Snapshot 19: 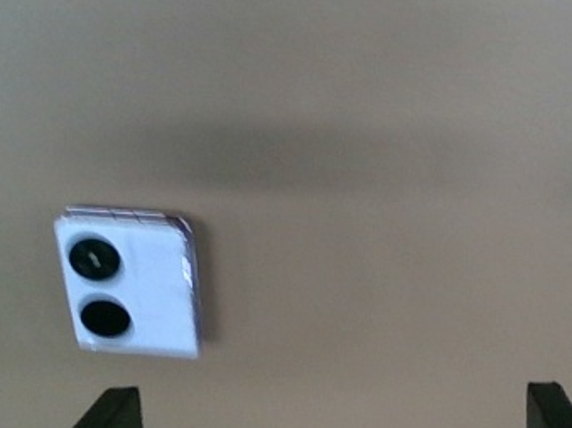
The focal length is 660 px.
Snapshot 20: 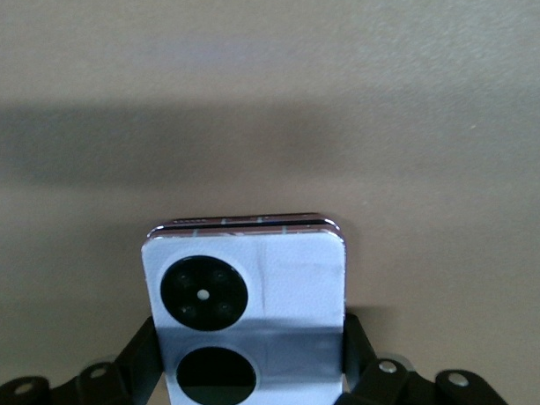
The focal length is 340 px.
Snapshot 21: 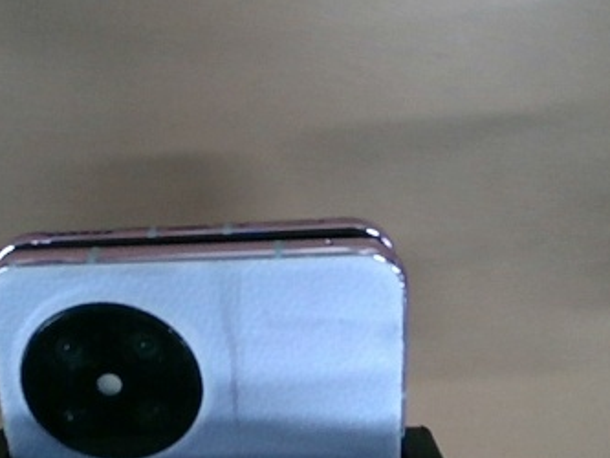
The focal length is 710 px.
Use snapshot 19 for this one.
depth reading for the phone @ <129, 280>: 37.4 centimeters.
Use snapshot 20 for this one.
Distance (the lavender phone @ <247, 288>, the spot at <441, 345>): 9.2 centimeters.
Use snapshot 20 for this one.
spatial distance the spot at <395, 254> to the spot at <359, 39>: 8.2 centimeters.
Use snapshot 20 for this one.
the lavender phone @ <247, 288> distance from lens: 12.7 centimeters.
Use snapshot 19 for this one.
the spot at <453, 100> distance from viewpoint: 30.5 centimeters.
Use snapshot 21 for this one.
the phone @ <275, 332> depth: 12.5 centimeters.
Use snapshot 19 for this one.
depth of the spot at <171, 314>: 37.9 centimeters.
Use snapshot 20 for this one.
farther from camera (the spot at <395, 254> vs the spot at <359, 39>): The spot at <395, 254>.
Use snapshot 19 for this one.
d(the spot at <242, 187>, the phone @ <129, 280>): 8.1 centimeters.
